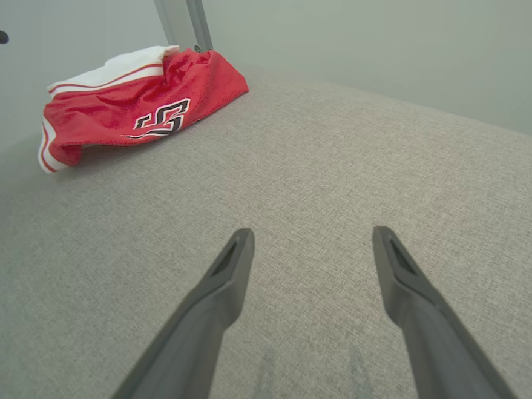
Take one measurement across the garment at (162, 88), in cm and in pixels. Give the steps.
Physical span ≈ 22.8 cm
Edge pixels: (42, 128), (232, 66)
Span in the image = √((232 - 42)² + (128 - 66)²) = 200 px
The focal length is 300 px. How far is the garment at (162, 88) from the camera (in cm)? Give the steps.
Distance = focal length × physical span / span in the image = 300 × 22.8 / 200 = 34.2 cm
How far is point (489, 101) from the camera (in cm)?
58.7
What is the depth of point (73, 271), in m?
0.231
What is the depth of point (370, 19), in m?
0.628
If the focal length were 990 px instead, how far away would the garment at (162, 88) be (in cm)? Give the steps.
Distance = focal length × physical span / span in the image = 990 × 22.8 / 200 = 112.9 cm
